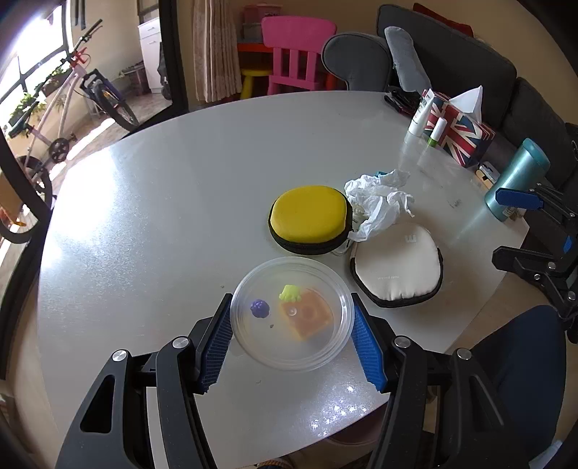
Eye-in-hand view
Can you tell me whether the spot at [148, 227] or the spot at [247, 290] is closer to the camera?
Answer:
spot at [247, 290]
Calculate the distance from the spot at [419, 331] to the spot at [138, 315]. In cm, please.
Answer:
26.8
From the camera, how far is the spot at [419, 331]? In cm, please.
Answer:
17.6
